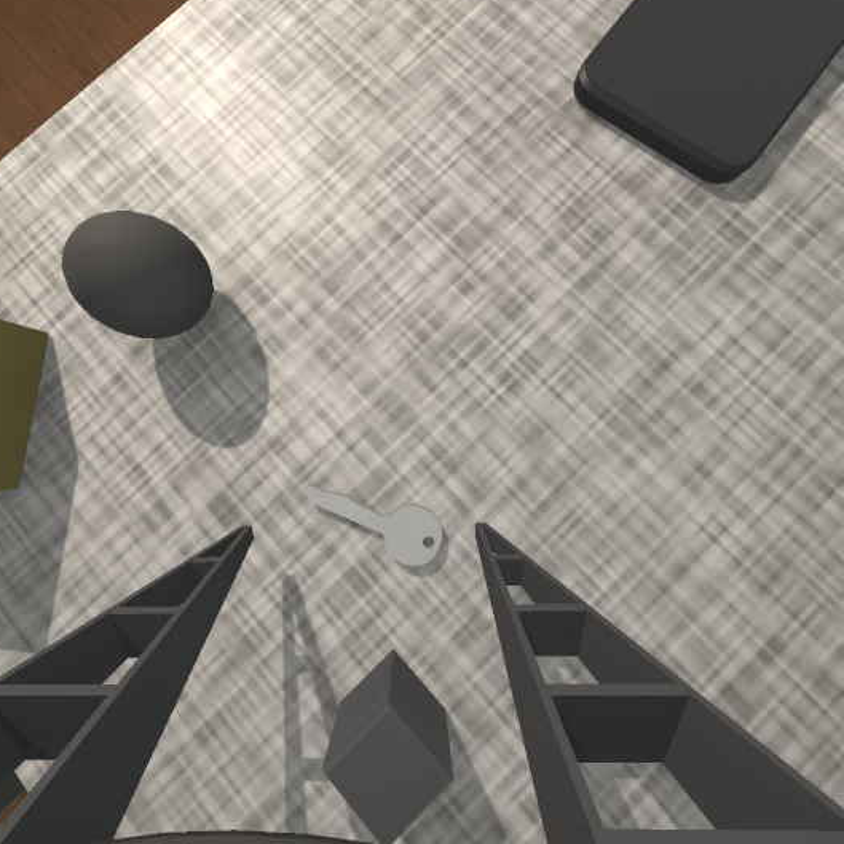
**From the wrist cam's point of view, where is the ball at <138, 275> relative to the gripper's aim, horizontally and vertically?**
left by 64 mm, then up by 77 mm

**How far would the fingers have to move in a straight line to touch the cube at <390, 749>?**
55 mm

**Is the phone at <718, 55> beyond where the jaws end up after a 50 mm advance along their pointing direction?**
yes

